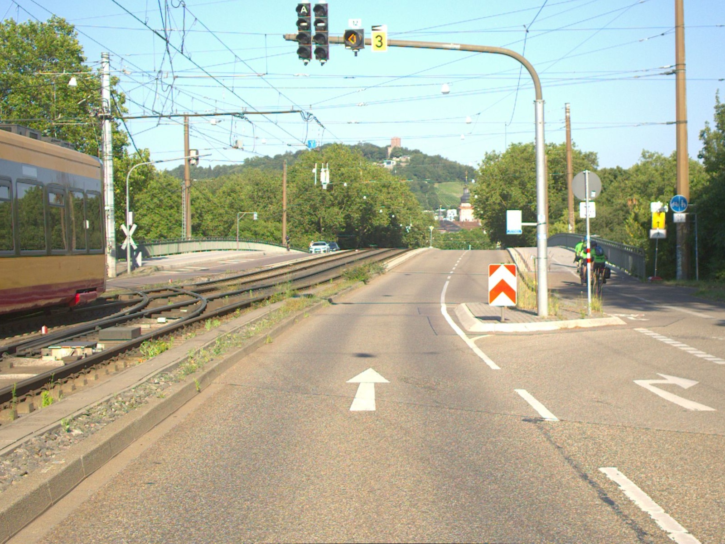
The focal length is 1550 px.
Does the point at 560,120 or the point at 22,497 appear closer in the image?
the point at 22,497

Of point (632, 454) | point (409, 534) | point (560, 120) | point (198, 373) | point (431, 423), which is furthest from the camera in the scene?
point (560, 120)

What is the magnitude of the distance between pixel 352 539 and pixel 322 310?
87.2ft

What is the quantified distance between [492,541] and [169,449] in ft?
13.7

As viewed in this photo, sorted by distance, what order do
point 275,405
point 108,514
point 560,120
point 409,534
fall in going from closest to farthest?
point 409,534
point 108,514
point 275,405
point 560,120

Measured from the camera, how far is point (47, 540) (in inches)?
316

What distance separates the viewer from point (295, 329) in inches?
1089

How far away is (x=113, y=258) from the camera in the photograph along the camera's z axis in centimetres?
3319

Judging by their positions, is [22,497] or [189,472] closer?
[22,497]

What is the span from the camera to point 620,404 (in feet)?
48.9

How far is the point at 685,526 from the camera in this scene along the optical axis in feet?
27.9

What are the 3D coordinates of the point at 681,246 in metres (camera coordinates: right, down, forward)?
(11.82, -0.95, 57.38)

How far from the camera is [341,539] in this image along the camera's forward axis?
8.18 m

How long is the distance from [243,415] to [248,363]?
5841 mm

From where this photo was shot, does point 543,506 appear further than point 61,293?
No

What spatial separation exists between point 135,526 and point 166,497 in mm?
945

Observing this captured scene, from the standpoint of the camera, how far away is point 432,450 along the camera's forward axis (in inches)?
456

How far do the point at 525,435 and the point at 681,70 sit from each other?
4582 cm

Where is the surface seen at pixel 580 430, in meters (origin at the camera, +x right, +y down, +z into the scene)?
(1.82, 1.32, 12.95)

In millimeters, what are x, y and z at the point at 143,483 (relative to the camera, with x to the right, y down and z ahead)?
(-1398, 1344, 9934)

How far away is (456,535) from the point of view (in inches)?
325

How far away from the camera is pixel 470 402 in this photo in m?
15.2

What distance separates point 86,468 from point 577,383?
28.4ft
